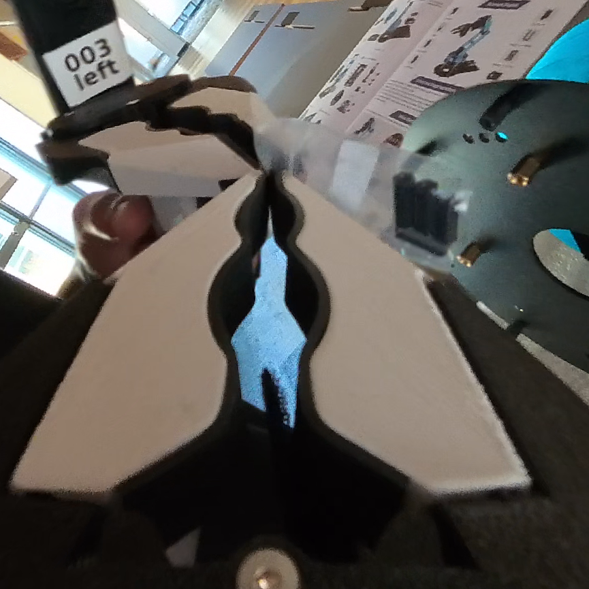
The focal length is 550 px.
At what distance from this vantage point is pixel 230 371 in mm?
80

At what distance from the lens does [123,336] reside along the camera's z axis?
0.09 metres

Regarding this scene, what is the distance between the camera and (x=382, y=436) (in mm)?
72

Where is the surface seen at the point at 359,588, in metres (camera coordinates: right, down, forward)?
(0.006, 0.027, 0.055)

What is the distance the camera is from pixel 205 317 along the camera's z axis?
0.290ft

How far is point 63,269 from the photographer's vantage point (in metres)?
3.58

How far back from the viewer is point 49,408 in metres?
0.07

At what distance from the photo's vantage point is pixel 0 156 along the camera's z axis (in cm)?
433.5

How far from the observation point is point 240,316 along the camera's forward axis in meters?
0.11

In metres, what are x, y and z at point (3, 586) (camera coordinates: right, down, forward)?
(-0.029, 0.028, 0.058)

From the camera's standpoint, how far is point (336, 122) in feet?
2.10

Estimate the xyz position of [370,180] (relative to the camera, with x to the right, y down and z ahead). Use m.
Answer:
(0.019, -0.032, 0.144)
